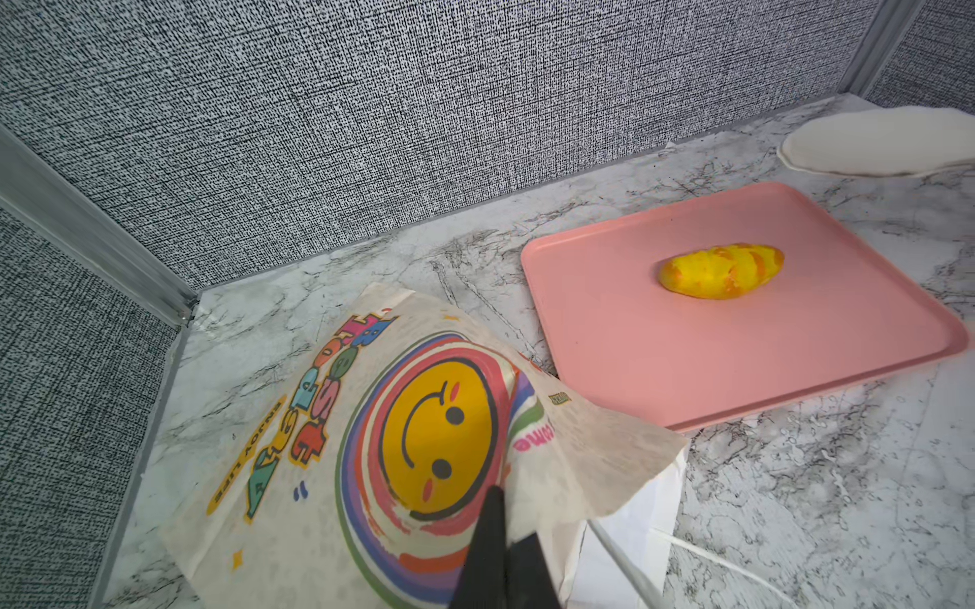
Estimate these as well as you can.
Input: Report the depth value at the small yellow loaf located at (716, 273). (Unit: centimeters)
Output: ~35.6 cm
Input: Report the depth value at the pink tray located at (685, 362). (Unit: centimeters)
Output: ~34.3 cm
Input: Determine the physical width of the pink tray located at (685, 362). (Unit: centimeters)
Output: ~39.5 cm
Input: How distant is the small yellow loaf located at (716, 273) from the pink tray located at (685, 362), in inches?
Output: ~3.7 in
